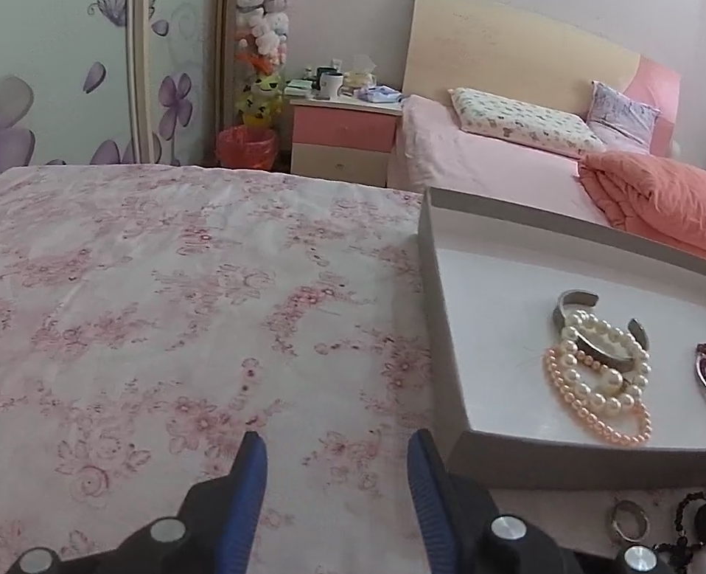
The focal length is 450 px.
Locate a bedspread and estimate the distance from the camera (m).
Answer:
[59,324], 0.206 m

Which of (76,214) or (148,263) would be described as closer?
(148,263)

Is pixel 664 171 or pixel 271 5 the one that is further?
pixel 271 5

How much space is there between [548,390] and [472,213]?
0.150m

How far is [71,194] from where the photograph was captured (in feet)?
1.083

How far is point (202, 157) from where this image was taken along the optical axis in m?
2.006

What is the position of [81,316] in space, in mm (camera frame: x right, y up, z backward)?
(-146, -13, -212)

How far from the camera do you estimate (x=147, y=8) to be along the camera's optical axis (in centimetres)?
113.8

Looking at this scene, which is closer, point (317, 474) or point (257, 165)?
point (317, 474)

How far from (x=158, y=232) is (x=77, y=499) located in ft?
0.649

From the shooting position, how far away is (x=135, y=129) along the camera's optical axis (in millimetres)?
1341

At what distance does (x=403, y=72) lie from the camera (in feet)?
6.683

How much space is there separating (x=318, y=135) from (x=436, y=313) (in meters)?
1.810

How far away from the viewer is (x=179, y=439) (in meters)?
0.164

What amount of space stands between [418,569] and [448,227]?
236 millimetres

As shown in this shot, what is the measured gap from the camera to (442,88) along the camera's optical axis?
1.992 metres

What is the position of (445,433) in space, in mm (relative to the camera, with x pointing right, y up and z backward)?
(36, -56, -167)

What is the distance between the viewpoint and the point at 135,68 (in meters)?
1.223
